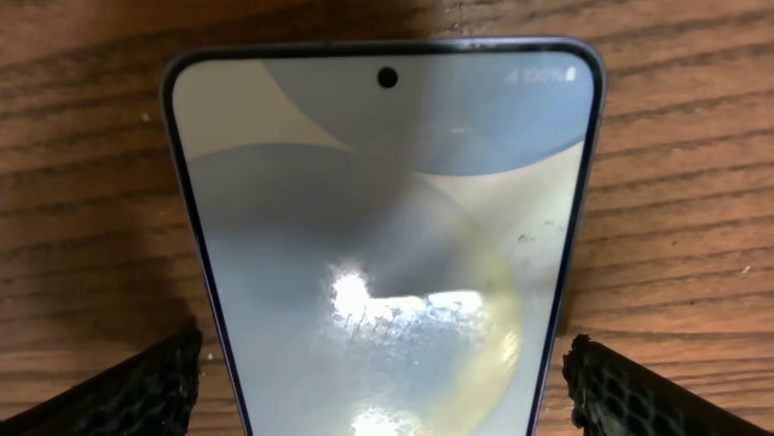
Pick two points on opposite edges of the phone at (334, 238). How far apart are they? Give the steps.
Actual size ≈ 8.1 cm
Edge pixels: (197, 241), (573, 235)
Apparent size = √((573 - 197)² + (241 - 235)²) = 376 px
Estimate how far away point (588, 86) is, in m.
0.07
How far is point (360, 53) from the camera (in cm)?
6.9
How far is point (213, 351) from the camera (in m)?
0.10
